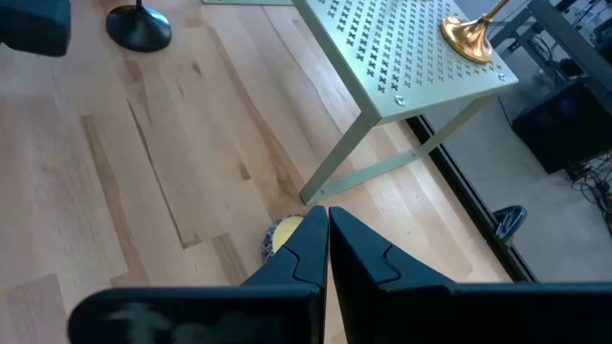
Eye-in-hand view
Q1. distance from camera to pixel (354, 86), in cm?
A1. 23.4 centimetres.

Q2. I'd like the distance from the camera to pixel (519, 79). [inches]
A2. 106.3 inches.

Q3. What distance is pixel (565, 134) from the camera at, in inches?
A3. 80.6 inches.

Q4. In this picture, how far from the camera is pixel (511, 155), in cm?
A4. 211.5 centimetres.

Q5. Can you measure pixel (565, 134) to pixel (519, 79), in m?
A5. 0.867 metres.

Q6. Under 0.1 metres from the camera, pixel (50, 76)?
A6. No.

